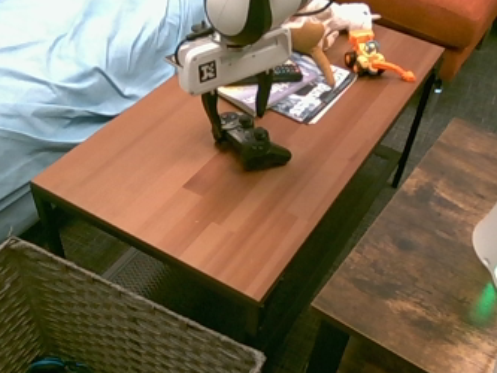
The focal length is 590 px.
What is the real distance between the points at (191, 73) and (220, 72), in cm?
5.1
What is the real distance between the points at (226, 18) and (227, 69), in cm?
19.4
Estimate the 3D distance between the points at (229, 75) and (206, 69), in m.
0.04
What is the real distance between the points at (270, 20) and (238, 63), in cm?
20.0
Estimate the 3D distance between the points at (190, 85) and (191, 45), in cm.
6.0
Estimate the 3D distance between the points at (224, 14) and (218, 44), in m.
0.16
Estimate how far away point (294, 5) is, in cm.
77.5
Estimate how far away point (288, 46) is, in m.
0.97
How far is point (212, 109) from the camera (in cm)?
97.2
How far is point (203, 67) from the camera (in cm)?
90.4
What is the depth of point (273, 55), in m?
0.97
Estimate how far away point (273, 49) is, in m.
0.96
